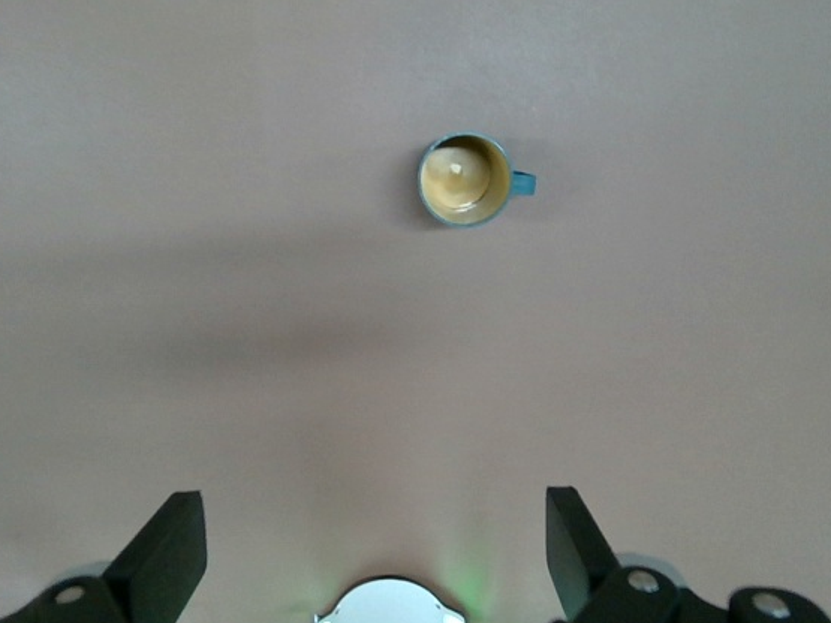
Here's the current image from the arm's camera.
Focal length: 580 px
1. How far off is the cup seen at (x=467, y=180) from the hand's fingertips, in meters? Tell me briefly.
Straight-line range from the fingertips to the cup seen at (x=467, y=180): 0.445 meters.
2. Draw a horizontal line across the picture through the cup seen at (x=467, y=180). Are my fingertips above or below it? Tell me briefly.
In the picture, the fingertips are below the cup seen at (x=467, y=180).
